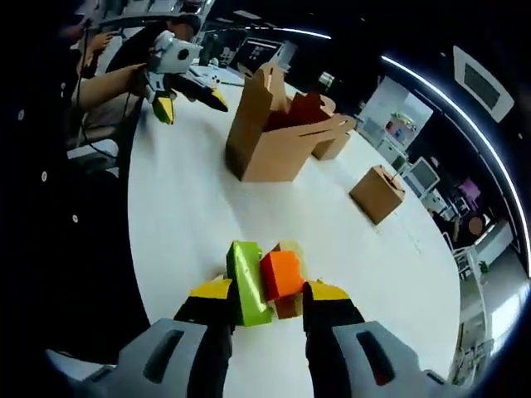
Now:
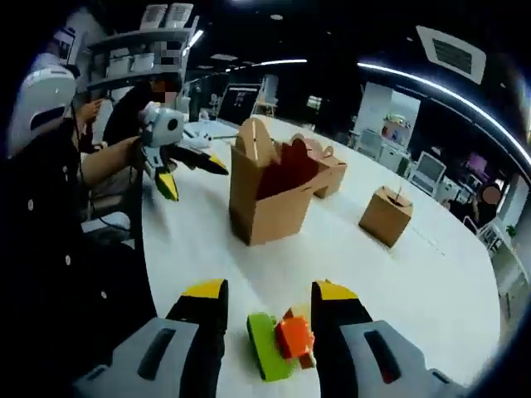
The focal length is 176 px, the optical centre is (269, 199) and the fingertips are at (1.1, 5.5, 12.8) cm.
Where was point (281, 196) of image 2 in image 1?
[290, 131]
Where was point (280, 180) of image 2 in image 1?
[290, 120]
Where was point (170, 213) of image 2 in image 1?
[162, 137]
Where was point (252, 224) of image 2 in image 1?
[250, 157]
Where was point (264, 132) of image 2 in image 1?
[280, 78]
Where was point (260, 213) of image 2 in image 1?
[261, 146]
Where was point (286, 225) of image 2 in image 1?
[282, 170]
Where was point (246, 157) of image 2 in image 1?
[262, 84]
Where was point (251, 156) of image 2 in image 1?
[267, 87]
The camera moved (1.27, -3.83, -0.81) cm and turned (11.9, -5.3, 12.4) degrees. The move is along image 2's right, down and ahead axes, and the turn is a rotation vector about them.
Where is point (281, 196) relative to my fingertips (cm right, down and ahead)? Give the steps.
Same point in image 1: (290, 131)
Lens distortion: too large to triangulate
Depth by eye: about 22.5 cm
Right of the camera = (x - centre x) * depth / focal length = (281 - 269) * 22.5 / 176 = 1.5 cm
Down from the camera = (y - centre y) * depth / focal length = (196 - 199) * 22.5 / 176 = -0.4 cm
From the fingertips = (right, down, depth) - fingertips = (1.5, -0.4, 22.5) - (1.1, 5.5, 12.8) = (0.4, -5.9, 9.7) cm
Would the fingertips close on that exact spot? no
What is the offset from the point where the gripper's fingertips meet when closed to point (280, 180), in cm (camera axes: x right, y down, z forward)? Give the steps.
Same point in image 1: (290, 120)
Lens distortion: too large to triangulate
Depth by eye: about 33.2 cm
Right of the camera = (x - centre x) * depth / focal length = (280 - 269) * 33.2 / 176 = 2.1 cm
Down from the camera = (y - centre y) * depth / focal length = (180 - 199) * 33.2 / 176 = -3.6 cm
From the fingertips = (right, down, depth) - fingertips = (2.1, -3.6, 33.2) - (1.1, 5.5, 12.8) = (1.0, -9.1, 20.4) cm
Would the fingertips close on that exact spot? no
